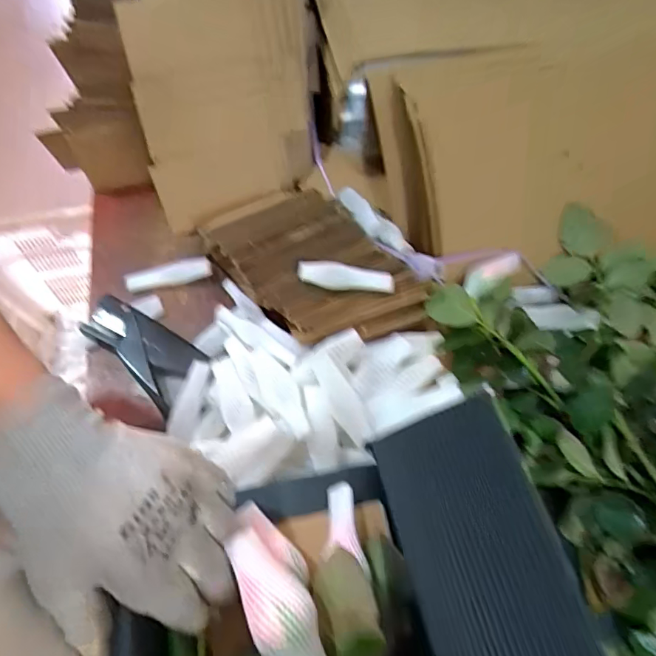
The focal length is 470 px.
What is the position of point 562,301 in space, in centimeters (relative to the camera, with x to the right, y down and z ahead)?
(26.4, -3.0, 53.3)

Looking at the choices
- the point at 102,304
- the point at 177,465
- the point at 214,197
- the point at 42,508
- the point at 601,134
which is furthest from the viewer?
the point at 601,134

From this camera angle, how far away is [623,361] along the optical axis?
390mm

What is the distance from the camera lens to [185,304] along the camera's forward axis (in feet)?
1.845

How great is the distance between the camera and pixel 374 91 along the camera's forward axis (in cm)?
50.3

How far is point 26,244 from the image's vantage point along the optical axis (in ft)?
3.991

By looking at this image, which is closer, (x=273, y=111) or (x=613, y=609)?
(x=613, y=609)

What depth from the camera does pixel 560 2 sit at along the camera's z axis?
82.4 centimetres

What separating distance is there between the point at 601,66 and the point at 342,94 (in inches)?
28.99

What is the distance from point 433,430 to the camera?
0.266 meters

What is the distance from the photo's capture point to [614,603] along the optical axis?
14.48 inches

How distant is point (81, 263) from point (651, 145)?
58.29 inches

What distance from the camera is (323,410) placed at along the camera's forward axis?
418 mm

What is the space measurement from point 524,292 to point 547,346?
11.1 centimetres

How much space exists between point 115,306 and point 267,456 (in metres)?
0.235

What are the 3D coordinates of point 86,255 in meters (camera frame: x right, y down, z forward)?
(-0.663, -0.198, 1.296)

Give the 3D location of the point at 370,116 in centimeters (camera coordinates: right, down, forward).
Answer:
(4.9, -24.4, 54.4)

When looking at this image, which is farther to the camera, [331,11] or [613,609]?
[331,11]

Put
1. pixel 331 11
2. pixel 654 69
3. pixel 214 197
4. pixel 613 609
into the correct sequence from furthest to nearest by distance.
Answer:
pixel 654 69, pixel 331 11, pixel 214 197, pixel 613 609

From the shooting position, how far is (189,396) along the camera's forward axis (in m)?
0.481

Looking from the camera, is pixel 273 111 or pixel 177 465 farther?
pixel 273 111

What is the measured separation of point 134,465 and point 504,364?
0.351 meters

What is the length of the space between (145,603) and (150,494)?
51 mm
